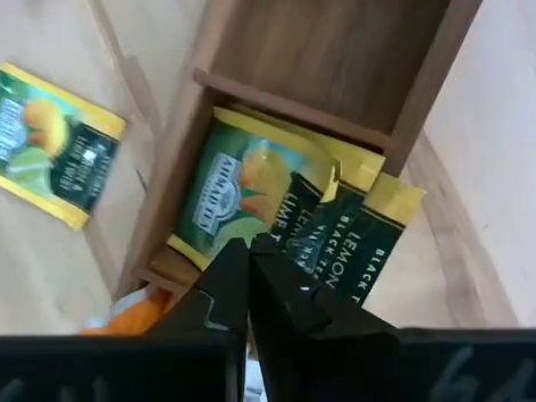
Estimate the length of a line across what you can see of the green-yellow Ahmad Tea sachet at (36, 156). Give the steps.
Real size ≈ 6.4 cm
Opposite edges: (18, 196), (67, 93)
Size in the image = √((67 - 18)² + (196 - 93)²) = 114 px
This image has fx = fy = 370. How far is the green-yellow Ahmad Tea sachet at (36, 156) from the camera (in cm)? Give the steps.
Distance from the camera = focal length · real size / size in the image = 370 · 6.4 / 114 = 20.8 cm
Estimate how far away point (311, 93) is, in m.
0.15
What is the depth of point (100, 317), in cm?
21.0
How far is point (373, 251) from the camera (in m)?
0.11
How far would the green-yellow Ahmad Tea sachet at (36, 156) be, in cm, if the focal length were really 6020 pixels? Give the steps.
Distance from the camera = focal length · real size / size in the image = 6020 · 6.4 / 114 = 338.0 cm
